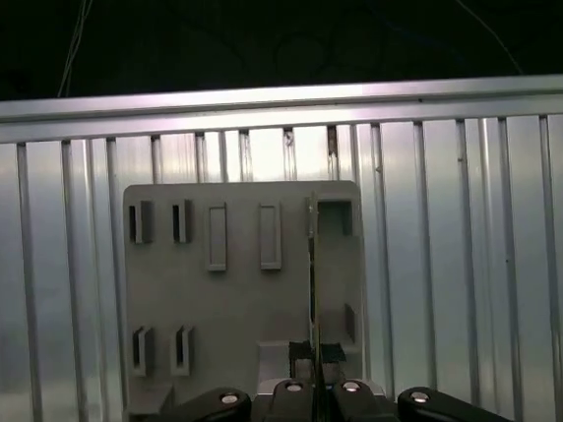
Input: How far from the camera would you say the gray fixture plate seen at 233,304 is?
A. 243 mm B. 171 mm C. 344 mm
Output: C
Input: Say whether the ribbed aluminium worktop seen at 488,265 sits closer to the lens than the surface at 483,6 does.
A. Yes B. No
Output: A
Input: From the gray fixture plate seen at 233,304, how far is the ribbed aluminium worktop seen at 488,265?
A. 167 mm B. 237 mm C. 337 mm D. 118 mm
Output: B
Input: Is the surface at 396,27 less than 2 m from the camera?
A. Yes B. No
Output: A
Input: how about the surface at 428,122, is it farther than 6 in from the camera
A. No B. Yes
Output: B
